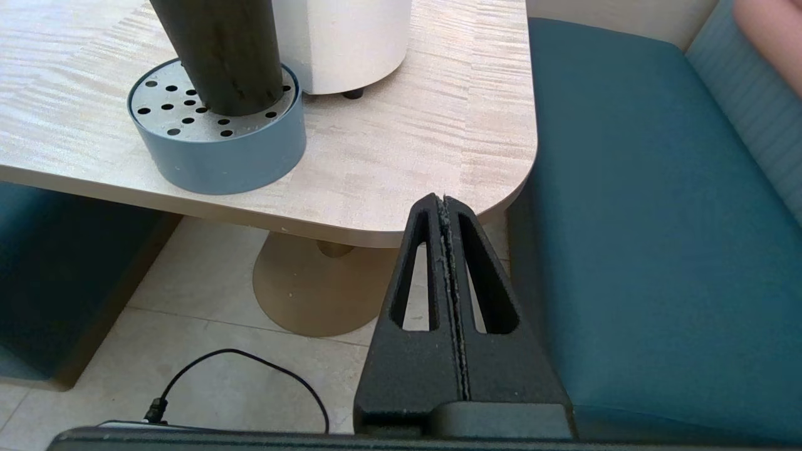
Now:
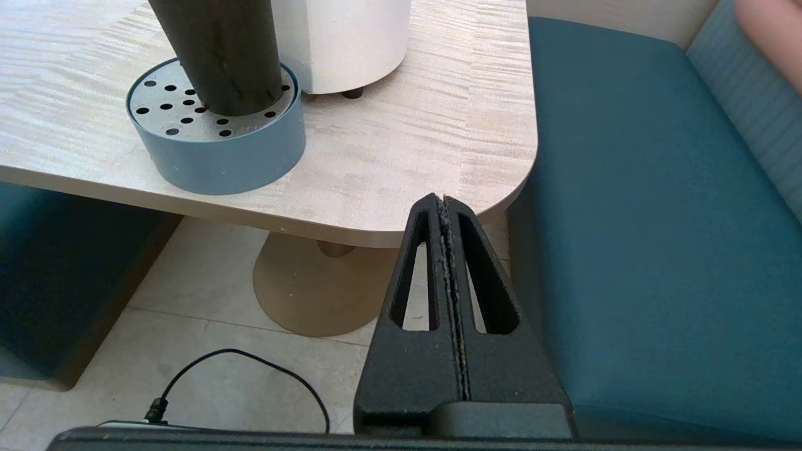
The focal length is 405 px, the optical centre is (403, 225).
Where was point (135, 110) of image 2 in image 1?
[136, 110]
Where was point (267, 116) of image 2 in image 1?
[268, 117]
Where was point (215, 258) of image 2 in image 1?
[214, 258]
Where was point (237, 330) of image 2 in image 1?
[236, 330]
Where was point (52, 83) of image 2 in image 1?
[53, 83]
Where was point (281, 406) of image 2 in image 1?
[281, 406]
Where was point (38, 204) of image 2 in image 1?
[39, 204]
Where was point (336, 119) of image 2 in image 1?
[337, 119]
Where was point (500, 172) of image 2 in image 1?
[500, 172]
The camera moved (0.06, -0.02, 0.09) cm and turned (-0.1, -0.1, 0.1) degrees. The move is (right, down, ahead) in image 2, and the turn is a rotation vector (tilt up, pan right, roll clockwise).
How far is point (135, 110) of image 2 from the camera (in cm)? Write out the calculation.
Match in image 1: (136, 110)
Lens distortion: small
Corrected for the turn = (136, 110) rotated by (0.1, 0.1, -0.1) degrees = (137, 110)
Disparity in x = 137 - 135 = 2 px, too small to triangulate
Depth ≈ 27.8 cm
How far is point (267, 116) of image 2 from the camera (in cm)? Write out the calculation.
Match in image 1: (268, 117)
Lens distortion: small
Corrected for the turn = (268, 117) rotated by (0.1, 0.1, -0.1) degrees = (269, 117)
Disparity in x = 269 - 267 = 2 px, too small to triangulate
Depth ≈ 29.0 cm
